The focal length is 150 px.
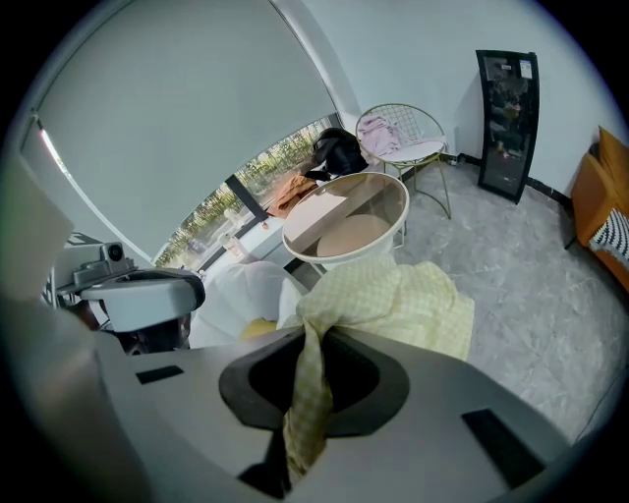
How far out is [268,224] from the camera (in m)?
1.03

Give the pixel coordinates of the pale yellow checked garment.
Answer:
(397, 305)

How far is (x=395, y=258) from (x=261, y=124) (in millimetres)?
1174

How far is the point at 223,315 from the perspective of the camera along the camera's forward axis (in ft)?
2.52

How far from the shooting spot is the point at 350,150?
81.8cm

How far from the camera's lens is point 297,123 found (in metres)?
0.79

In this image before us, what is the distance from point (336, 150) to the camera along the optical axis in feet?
2.65

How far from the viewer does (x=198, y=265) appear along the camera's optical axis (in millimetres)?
1105

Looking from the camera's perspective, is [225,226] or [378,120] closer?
[378,120]

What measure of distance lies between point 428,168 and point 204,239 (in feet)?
7.72

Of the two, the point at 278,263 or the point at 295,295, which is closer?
the point at 295,295

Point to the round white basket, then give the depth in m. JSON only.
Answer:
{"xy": [324, 258], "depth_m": 0.500}

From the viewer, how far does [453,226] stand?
30.43 inches

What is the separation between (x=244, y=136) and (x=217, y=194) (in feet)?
1.74

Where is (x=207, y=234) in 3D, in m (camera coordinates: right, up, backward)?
(-0.998, 0.172, -1.167)

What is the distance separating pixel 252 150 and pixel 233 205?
527 mm

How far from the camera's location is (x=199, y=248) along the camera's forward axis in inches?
46.71

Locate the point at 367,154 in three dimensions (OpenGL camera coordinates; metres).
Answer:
(0.303, 0.603, -0.786)
